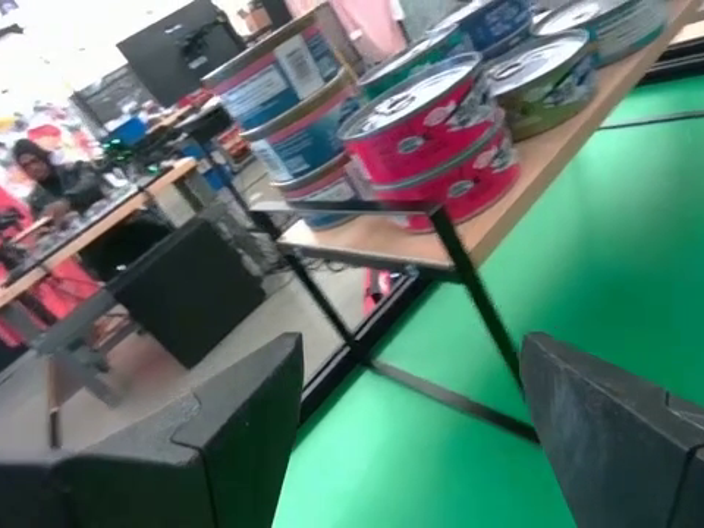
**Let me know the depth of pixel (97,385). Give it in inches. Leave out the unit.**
108.3

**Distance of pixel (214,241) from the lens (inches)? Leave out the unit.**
100.3

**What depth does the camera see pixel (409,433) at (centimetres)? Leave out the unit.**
35.2

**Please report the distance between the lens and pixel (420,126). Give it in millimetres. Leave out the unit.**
225

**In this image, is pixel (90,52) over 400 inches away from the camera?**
Nope

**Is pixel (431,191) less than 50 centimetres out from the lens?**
Yep

